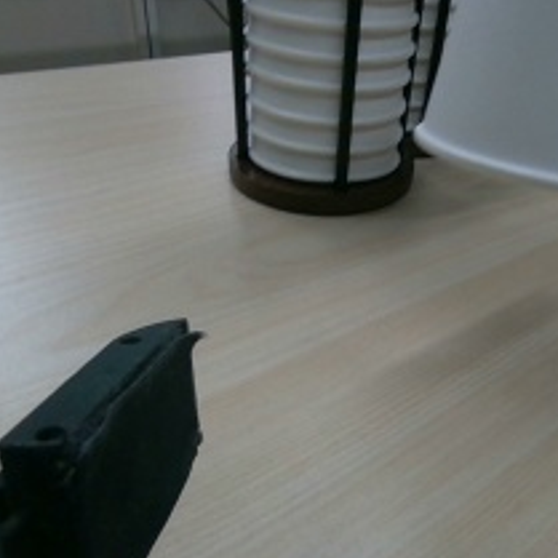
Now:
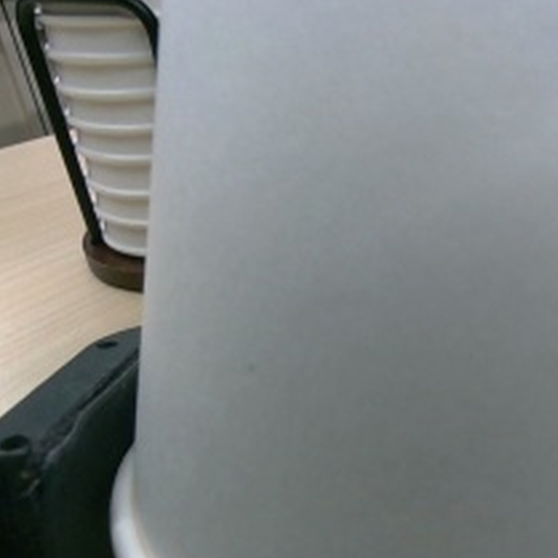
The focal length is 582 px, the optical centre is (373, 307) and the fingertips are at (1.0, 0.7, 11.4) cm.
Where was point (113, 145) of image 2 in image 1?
[287, 68]
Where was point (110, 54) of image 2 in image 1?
out of view
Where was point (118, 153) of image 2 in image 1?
[291, 76]
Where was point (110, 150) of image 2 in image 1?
[282, 72]
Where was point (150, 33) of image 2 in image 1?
out of view
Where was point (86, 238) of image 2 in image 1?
[232, 151]
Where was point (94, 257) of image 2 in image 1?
[238, 169]
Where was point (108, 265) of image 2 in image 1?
[252, 179]
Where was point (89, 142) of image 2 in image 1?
[263, 62]
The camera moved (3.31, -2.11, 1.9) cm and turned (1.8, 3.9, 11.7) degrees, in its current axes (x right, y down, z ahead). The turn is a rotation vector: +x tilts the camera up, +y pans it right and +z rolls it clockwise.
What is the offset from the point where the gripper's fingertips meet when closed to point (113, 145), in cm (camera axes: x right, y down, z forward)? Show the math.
In image 1: (287, 68)
Lens distortion: small
Without the rotation = (287, 68) rotated by (-1.8, -3.9, -11.7) degrees = (202, 112)
Disparity in x = 202 - 113 = 89 px
Pixels from centre = 202 - 373 = -171 px
Depth = (focal length * move right - pixels from centre * move ahead) / disparity = (582 * 3.31 - (-171) * 1.9) / 89 = (1926.42 - (-324.9)) / 89 = 2251.32 / 89 = 25.3 cm
Right of the camera ≈ -11.5 cm
Down from the camera ≈ -7.1 cm
From the fingertips = (right, down, depth) - fingertips = (-11.5, -7.1, 25.3) - (1.0, 0.7, 11.4) = (-12.5, -7.8, 13.9) cm
Between the fingers? no
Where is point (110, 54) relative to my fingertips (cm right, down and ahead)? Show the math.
In image 1: out of view, so can't triangulate
Depth by eye ≈ 23.1 cm
Right of the camera = (x - centre x) * depth / focal length = (110 - 373) * 23.1 / 582 = -10.4 cm
Down from the camera = (y - centre y) * depth / focal length = (54 - 307) * 23.1 / 582 = -10.0 cm
From the fingertips = (right, down, depth) - fingertips = (-10.4, -10.0, 23.1) - (1.0, 0.7, 11.4) = (-11.4, -10.7, 11.7) cm
Between the fingers? no
